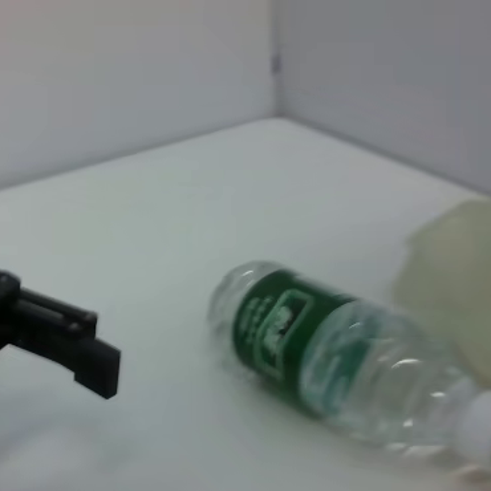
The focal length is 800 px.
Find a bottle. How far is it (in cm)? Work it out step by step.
Pixel: (343, 354)
Edge pixels: (333, 427), (404, 317)
Size in pixels = sqrt((404 - 333)^2 + (427 - 317)^2) = 131 px
True size: about 6.3 cm
Distance from the camera = focal length * true size / size in pixels = 800 * 6.3 / 131 = 38.5 cm
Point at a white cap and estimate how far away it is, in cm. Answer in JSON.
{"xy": [490, 437], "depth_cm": 33.3}
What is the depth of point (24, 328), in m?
0.35
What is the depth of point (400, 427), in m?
0.38
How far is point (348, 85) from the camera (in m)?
0.75
